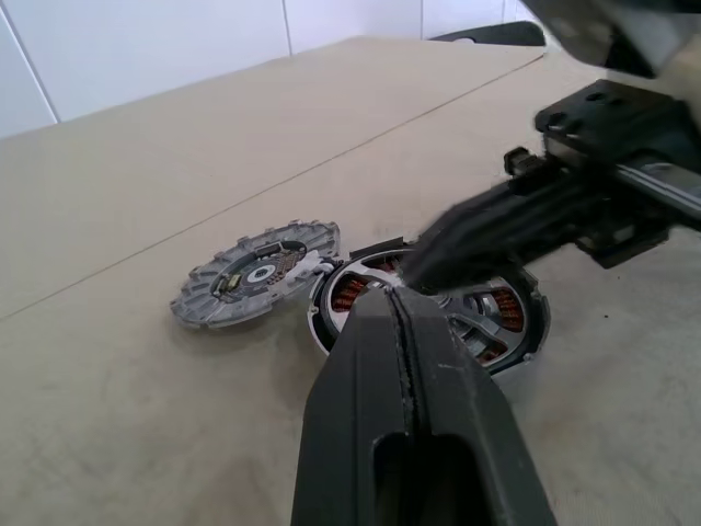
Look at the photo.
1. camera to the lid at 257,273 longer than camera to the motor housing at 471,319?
Yes
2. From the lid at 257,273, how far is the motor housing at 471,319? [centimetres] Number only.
11.0
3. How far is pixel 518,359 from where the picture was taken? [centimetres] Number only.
15.5
